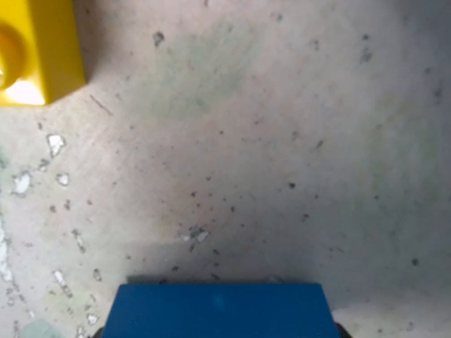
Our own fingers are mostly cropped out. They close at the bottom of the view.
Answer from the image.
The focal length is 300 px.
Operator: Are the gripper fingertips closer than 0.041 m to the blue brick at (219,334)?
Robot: Yes
